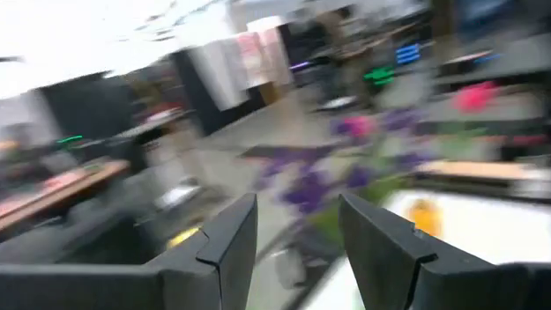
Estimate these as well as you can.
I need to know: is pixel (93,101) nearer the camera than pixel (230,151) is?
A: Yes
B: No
A
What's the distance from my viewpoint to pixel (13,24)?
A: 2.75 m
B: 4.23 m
A
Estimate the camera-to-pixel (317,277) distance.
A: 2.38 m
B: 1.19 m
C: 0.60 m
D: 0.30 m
C
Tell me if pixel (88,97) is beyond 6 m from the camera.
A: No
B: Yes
A
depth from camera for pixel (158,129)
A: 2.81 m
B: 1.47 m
A
